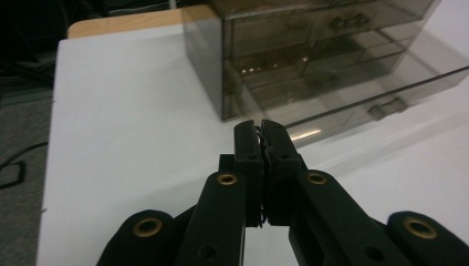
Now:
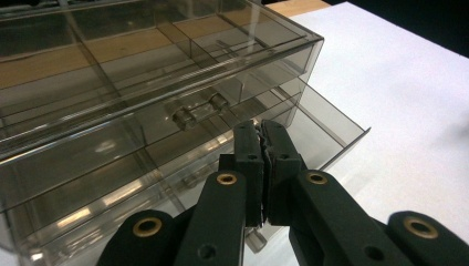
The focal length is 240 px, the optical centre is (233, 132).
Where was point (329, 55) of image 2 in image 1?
[433, 29]
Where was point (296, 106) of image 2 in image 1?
[406, 52]
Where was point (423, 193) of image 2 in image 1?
out of view
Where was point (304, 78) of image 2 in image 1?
[420, 24]
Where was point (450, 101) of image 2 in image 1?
out of view
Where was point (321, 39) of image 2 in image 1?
out of view
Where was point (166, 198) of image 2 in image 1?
[294, 101]
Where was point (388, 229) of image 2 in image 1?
on the gripper
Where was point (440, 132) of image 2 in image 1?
out of view
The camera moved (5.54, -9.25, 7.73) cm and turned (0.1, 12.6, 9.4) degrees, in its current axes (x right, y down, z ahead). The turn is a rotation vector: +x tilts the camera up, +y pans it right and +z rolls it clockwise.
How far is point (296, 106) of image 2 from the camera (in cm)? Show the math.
In image 1: (406, 52)
Lens distortion: small
With the camera's turn undone = (406, 52) rotated by (-0.1, -12.6, -9.4) degrees = (323, 41)
Parallax in y = 41 - 106 = -65 px
Pixels from centre = 41 - 132 = -91 px
Depth = (focal length * move down - pixels from centre * move ahead) / parallax = (240 * (-9.25) - (-91) * 7.73) / (-65) = (-2220 - (-703.43)) / (-65) = -1516.57 / (-65) = 23.3 cm
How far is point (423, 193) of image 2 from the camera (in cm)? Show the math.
In image 1: out of view, so can't triangulate
Depth by eye ≈ 22.7 cm
